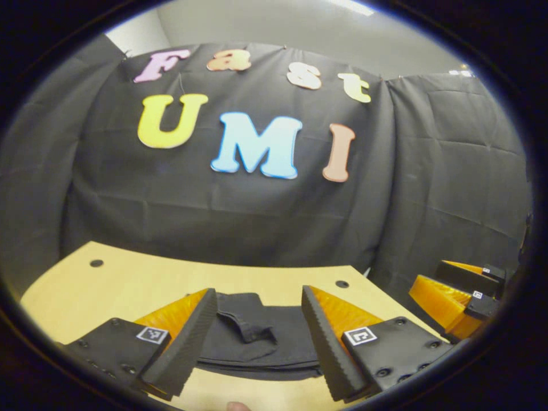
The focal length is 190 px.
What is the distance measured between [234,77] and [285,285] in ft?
3.758

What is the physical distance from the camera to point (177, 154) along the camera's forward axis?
2.498 feet

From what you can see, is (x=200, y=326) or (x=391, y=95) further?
(x=391, y=95)

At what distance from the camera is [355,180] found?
3.050 ft

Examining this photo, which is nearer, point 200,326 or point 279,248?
point 200,326

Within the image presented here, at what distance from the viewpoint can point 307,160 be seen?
84.8cm

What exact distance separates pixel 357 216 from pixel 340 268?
1.108ft

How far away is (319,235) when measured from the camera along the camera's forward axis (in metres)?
0.927

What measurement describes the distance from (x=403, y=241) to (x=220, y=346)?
3.277 ft

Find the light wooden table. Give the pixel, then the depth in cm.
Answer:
(124, 285), 37.5 cm

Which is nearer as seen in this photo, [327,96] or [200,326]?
[200,326]

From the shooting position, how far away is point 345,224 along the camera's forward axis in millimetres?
951

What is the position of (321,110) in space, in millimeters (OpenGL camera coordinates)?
(258, 573, -830)

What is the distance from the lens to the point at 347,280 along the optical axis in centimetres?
69.9

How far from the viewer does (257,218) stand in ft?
2.800

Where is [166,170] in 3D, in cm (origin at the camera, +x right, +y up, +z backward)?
(-51.8, 19.9, -76.7)

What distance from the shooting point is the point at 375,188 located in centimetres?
93.4

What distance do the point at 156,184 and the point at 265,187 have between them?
54.8cm
